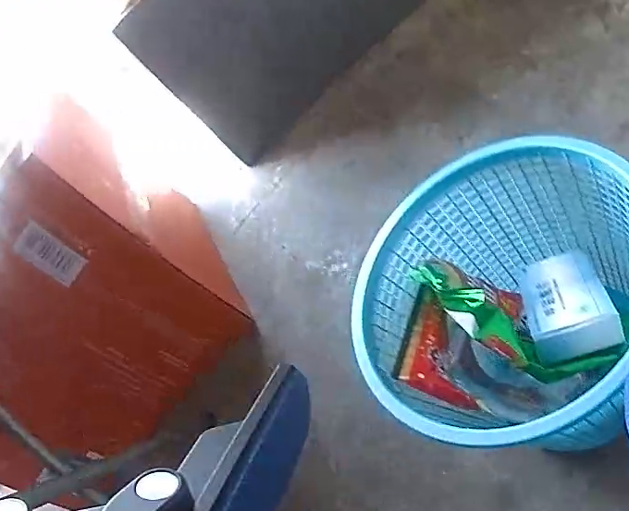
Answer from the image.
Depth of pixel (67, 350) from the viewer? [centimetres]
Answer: about 77.5 cm
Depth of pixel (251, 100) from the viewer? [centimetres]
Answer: about 109.0 cm
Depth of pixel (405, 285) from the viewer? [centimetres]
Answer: about 49.1 cm
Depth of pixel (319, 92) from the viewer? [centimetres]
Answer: about 113.6 cm
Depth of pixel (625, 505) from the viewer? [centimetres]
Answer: about 42.4 cm
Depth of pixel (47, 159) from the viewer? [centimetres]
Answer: about 66.8 cm
